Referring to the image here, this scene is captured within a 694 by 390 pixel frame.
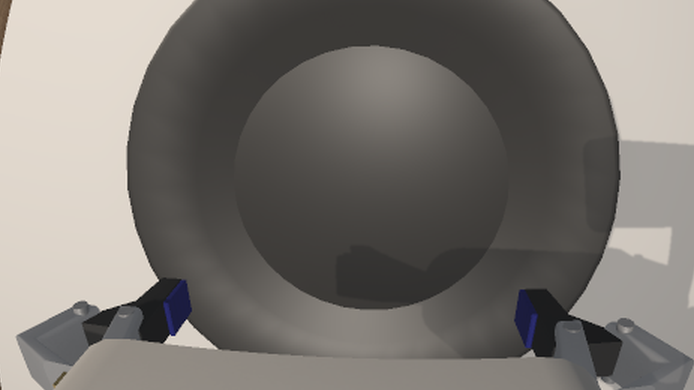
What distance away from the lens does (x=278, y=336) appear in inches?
9.54

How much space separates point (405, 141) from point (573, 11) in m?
0.10

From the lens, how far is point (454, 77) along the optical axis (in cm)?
20.2

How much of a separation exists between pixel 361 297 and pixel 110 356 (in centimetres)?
18.1

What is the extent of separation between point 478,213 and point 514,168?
28 millimetres

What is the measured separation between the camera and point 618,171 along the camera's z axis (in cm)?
18.8

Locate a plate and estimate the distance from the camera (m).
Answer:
(372, 153), 0.217 m

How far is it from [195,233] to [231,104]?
0.221 feet

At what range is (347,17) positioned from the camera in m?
0.19

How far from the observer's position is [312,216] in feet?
0.75

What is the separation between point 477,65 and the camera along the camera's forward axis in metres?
0.20

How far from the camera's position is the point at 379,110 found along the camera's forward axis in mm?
210

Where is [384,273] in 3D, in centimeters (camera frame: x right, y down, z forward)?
(1.9, 4.0, 23.6)

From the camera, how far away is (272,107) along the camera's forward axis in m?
0.21

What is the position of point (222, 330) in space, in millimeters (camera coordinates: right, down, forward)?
(-67, 71, 237)
